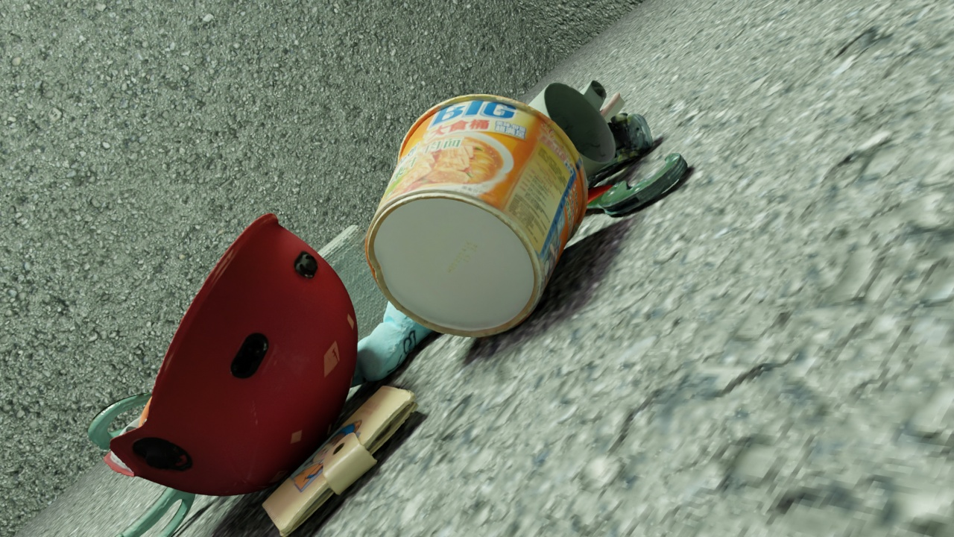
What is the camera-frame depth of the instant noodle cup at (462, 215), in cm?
48.4
